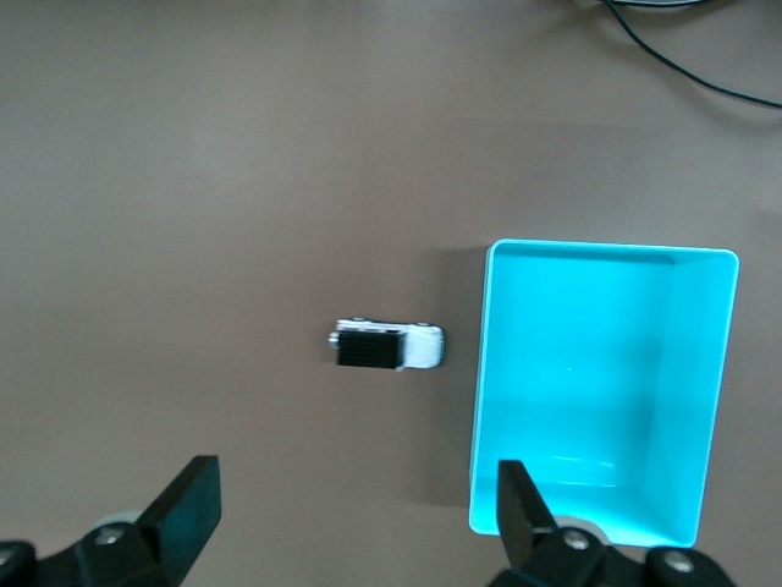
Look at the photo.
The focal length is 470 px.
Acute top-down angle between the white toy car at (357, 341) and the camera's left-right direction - 2°
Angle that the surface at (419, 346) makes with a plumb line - 71°
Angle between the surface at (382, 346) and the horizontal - 7°
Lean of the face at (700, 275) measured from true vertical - 2°
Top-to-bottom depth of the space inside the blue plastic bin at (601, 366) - 0.094 m
